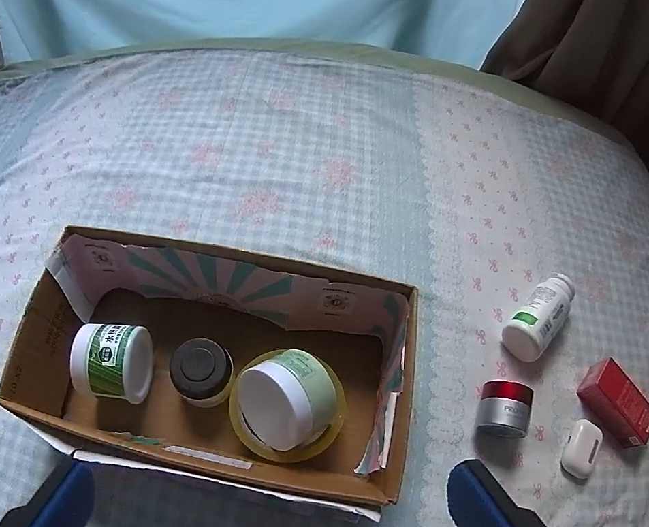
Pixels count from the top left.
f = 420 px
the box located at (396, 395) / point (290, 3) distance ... 868 millimeters
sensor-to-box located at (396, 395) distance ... 281 millimeters
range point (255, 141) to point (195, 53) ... 271 millimeters
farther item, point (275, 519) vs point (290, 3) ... point (290, 3)
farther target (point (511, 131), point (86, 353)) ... point (511, 131)
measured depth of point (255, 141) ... 523 millimeters
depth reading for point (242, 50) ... 643 millimeters
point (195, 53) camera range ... 637 millimeters
